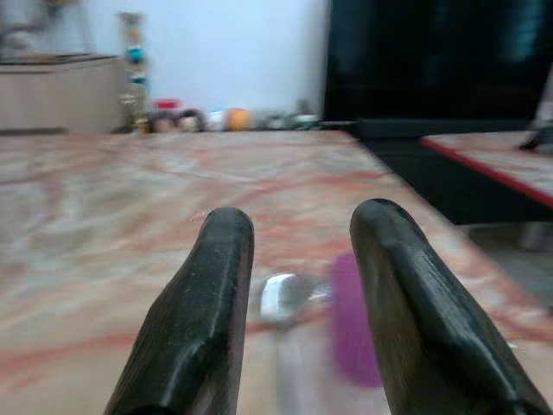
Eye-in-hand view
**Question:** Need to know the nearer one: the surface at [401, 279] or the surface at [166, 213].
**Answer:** Of the two, the surface at [401, 279] and the surface at [166, 213], the one nearest the camera is the surface at [401, 279].

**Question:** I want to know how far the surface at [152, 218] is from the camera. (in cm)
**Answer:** From the look of it, the surface at [152, 218] is 50.3 centimetres from the camera.

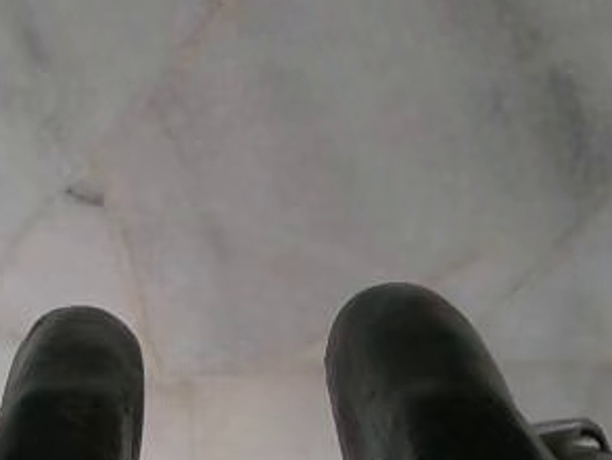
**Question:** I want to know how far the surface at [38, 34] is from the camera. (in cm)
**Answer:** From the look of it, the surface at [38, 34] is 67.1 centimetres from the camera.

